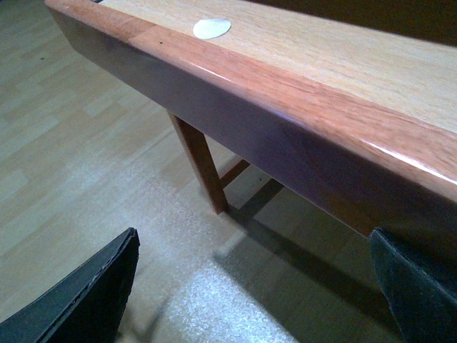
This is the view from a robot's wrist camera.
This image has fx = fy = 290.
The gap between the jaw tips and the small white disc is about 15 cm.
